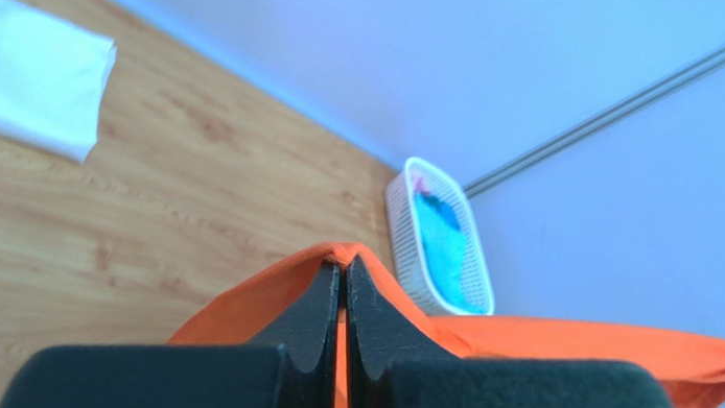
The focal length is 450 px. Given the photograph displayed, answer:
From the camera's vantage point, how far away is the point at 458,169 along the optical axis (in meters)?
1.173

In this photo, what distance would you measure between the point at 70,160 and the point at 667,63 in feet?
3.489

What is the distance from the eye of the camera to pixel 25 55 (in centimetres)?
51.9

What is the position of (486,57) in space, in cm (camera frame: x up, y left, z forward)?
(28.2, -23.8, 87.8)

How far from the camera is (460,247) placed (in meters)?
1.027

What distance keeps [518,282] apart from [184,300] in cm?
78.7

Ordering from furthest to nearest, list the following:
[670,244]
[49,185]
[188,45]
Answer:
[670,244], [188,45], [49,185]

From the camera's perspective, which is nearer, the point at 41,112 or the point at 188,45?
the point at 41,112

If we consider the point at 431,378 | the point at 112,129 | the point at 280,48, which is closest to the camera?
the point at 431,378

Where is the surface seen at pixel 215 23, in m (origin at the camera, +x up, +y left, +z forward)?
(0.311, 0.253, 0.765)

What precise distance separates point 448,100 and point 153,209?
0.638 meters

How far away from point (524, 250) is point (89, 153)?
919mm

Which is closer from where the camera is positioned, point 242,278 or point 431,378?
point 431,378

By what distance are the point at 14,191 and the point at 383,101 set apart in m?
0.671

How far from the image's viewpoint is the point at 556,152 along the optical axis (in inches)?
43.07

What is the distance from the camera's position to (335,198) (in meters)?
0.867

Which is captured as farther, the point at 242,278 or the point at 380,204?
the point at 380,204

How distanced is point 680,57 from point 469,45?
437 millimetres

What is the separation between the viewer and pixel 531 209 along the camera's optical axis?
3.620 ft

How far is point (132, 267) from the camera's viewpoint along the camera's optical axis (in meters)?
0.522

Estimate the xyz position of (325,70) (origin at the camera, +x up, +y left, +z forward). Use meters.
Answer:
(0.258, 0.073, 0.871)

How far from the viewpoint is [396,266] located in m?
0.904

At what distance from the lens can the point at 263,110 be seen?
828 millimetres
